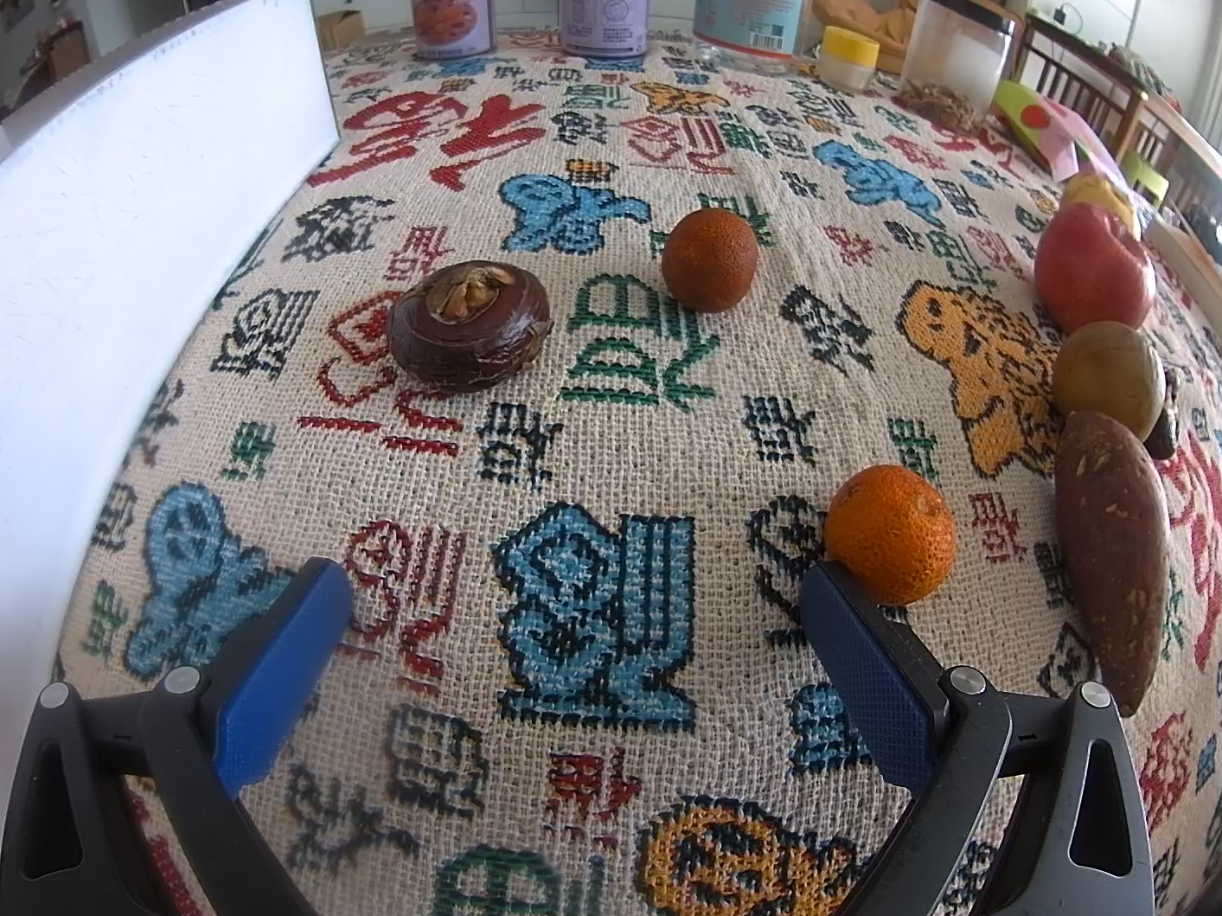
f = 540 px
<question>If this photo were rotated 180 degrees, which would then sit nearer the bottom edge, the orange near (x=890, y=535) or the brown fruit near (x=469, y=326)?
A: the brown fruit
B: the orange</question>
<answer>A</answer>
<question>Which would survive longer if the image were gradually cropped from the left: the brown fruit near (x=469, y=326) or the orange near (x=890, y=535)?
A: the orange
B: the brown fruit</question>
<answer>A</answer>
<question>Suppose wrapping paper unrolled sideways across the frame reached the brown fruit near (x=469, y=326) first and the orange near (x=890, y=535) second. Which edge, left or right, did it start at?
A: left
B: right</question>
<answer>A</answer>
